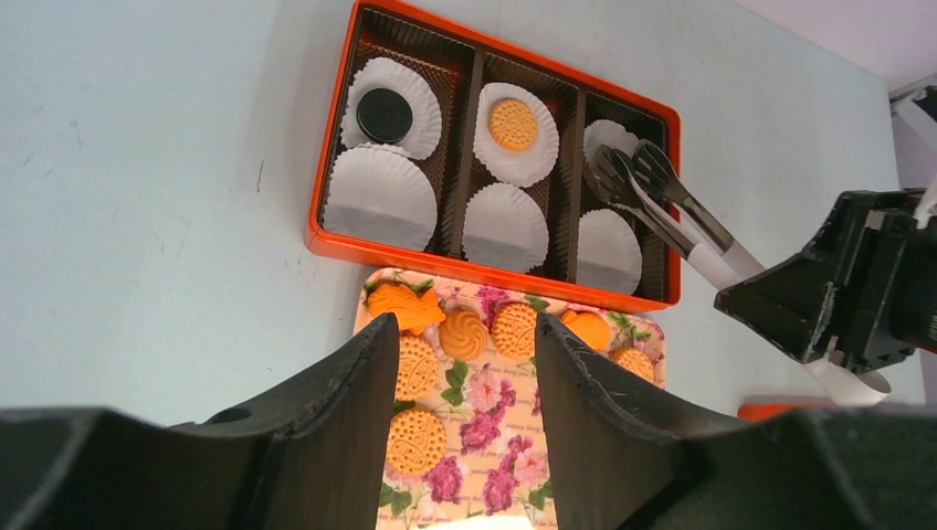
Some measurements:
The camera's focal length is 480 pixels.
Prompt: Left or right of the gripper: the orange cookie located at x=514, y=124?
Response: right

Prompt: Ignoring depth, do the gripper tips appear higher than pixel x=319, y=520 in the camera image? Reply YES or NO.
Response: YES

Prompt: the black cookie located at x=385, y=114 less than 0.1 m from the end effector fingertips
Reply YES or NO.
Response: NO

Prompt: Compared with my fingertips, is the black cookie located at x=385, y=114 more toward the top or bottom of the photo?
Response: top

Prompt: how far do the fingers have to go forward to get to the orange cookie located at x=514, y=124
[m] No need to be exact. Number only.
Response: 0.30

